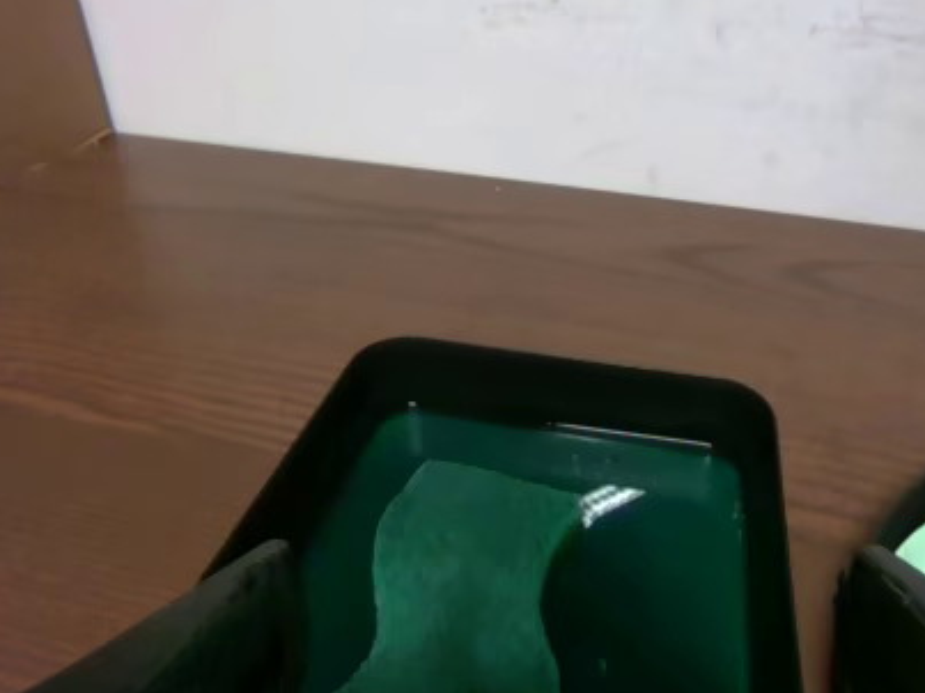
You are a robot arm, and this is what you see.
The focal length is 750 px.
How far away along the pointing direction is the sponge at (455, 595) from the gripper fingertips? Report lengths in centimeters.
11.3 cm
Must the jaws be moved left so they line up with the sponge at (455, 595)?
yes
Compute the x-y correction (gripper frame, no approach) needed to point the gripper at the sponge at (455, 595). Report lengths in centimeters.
3.9 cm left, 12.0 cm down
